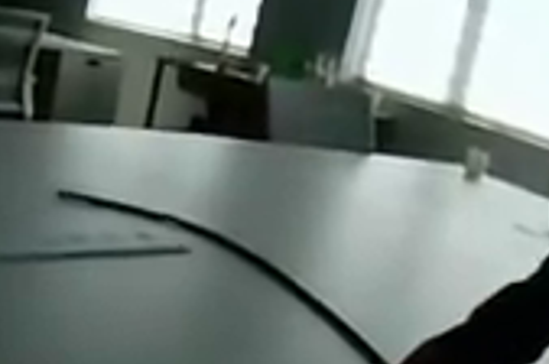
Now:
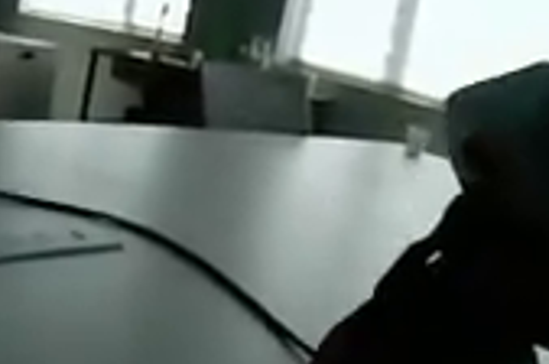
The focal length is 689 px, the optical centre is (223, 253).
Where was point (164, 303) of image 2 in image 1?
[231, 304]
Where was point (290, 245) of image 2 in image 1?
[353, 255]
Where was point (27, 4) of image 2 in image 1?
[95, 12]
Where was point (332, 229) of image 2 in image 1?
[395, 243]
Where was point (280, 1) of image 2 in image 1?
[347, 19]
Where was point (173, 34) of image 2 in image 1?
[240, 47]
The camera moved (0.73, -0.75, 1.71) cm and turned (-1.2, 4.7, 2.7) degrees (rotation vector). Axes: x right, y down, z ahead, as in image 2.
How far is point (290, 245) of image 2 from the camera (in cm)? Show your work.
In image 1: (353, 255)
Lens distortion: small
With the camera's turn undone = (353, 255) rotated by (1.2, -4.7, -2.7) degrees = (295, 236)
Parallax in y = 236 - 245 = -9 px, too small to triangulate
Depth ≈ 79.9 cm
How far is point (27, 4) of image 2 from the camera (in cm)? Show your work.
In image 1: (95, 12)
Lens distortion: too large to triangulate
Depth ≈ 498.1 cm
